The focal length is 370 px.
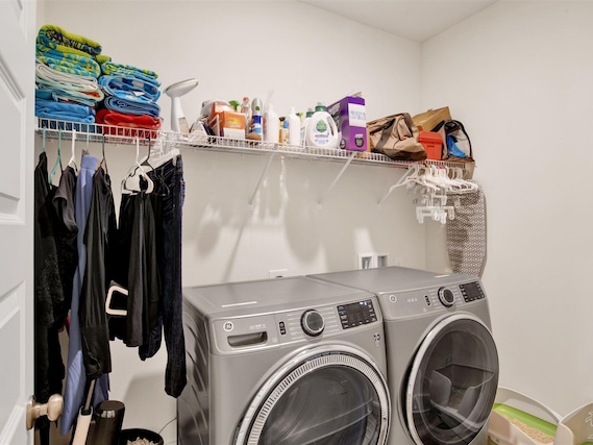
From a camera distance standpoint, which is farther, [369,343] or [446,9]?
[446,9]

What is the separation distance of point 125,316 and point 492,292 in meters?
2.10

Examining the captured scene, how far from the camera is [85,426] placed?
121cm

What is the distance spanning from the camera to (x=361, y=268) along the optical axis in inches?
94.7

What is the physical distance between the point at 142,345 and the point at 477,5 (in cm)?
265

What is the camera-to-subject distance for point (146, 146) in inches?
66.2

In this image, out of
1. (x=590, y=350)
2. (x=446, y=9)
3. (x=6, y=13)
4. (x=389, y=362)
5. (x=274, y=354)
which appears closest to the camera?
(x=6, y=13)

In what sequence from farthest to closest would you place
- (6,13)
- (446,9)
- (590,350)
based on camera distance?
(446,9), (590,350), (6,13)

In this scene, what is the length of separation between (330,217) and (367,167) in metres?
0.44

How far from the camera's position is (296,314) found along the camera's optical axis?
1.29 meters

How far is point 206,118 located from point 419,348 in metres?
1.38

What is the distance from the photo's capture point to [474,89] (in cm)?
237

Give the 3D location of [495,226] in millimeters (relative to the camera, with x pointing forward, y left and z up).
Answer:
(2247, -1252, -26)

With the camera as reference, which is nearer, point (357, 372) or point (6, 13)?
point (6, 13)

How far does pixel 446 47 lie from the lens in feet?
8.37

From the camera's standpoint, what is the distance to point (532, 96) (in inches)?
81.0

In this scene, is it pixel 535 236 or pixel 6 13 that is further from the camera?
pixel 535 236

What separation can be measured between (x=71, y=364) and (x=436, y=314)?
1339mm

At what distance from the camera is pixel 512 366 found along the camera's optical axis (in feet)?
7.14

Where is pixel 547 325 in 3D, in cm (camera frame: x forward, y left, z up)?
(199, -141, -58)

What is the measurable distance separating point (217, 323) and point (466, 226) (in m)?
1.84

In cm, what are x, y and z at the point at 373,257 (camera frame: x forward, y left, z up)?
(246, -52, -24)

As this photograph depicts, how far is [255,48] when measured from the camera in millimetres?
2071
